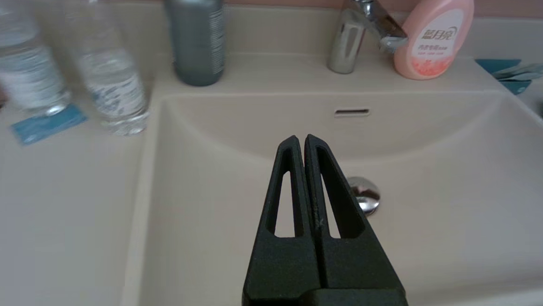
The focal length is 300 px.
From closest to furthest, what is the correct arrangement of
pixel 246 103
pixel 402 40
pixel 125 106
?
pixel 402 40, pixel 125 106, pixel 246 103

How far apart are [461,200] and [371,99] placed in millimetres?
208

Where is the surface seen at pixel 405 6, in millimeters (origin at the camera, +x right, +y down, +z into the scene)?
(225, -244, 504)

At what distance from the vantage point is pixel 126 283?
9.11 inches

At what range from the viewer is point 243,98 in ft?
1.428

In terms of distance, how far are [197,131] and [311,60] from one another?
226mm

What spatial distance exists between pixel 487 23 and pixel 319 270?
2.088ft

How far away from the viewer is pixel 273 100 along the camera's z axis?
44.6 cm

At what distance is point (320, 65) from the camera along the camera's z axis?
1.651 ft

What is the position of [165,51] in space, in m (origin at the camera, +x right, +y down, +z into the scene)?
(-0.165, -0.158, 0.474)

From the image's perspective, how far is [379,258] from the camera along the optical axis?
7.7 cm

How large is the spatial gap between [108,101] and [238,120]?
6.74 inches

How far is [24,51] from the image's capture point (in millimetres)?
369

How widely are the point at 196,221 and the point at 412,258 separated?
0.290 meters

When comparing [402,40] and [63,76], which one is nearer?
[402,40]

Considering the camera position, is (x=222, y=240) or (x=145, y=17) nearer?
(x=222, y=240)

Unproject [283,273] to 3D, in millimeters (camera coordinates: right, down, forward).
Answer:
(3, 30, 74)

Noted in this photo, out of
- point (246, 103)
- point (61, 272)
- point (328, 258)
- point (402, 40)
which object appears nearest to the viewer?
point (328, 258)

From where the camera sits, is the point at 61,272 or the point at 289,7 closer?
the point at 61,272

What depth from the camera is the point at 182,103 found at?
420mm

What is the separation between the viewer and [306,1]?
47.3 cm

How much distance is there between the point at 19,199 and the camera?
0.337 meters

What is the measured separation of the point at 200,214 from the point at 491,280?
373 mm
